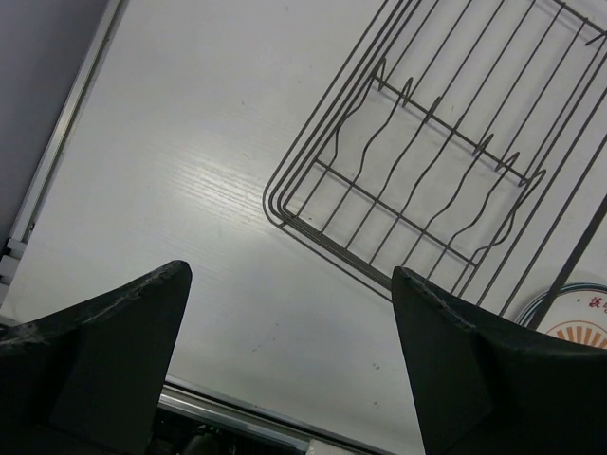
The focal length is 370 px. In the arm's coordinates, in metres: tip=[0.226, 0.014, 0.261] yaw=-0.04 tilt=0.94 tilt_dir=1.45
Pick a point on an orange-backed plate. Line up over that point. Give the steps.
Orange-backed plate: pixel (576, 318)
Where the gripper would land: (273, 259)
Offset right in the image: about 0.335 m
Offset up in the image: about -0.062 m
Image right, in the arm's axes = (cos(yaw), sin(yaw)) = (cos(-0.04), sin(-0.04)) = (0.999, -0.040)
Image up, in the arm's axes = (-sin(yaw), cos(yaw)) = (0.040, 0.999)
Move = offset right * image right + offset up * image up = 0.335 * (0.999, -0.040) + (-0.062) * (0.040, 0.999) = (0.332, -0.075) m
New position = tip + move = (0.226, 0.014) + (0.332, -0.075) = (0.558, -0.061) m
Distance to move = sqrt(0.332^2 + (-0.075)^2) = 0.340 m
Already lined up (within 0.02 m)? 0.340 >= 0.02, so no
